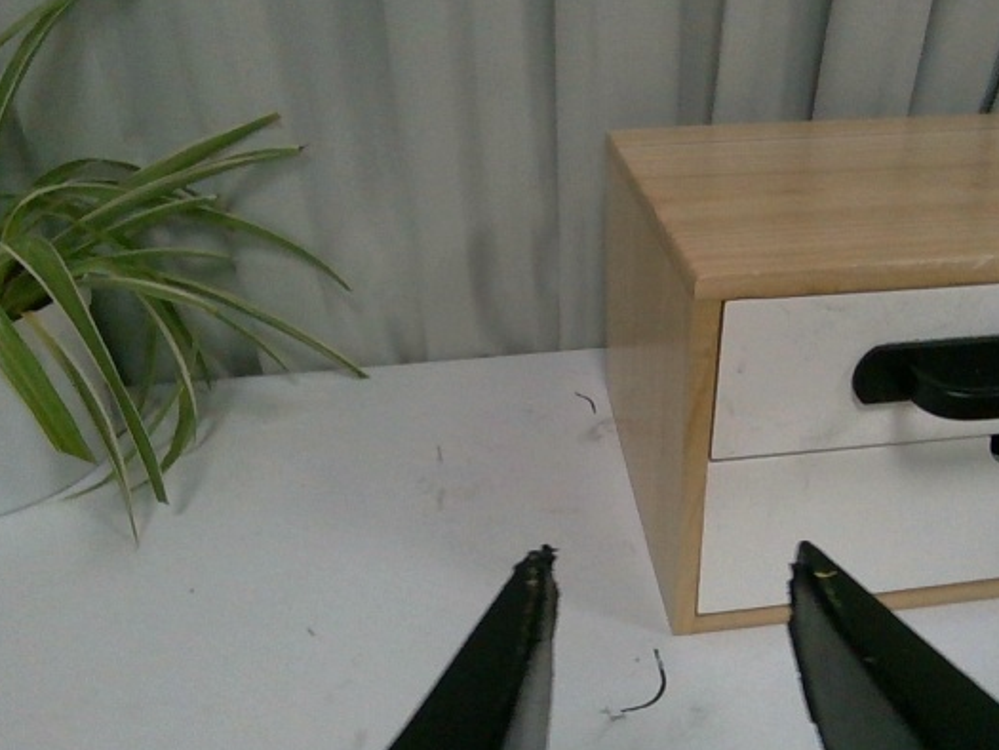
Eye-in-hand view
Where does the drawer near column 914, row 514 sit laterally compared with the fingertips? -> Right: 0.156 m.
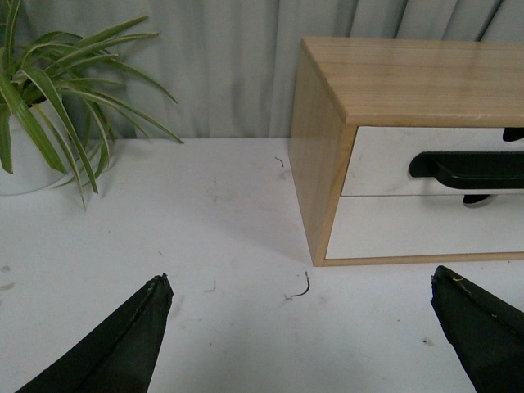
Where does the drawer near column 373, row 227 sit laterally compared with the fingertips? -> Right: 0.116 m.
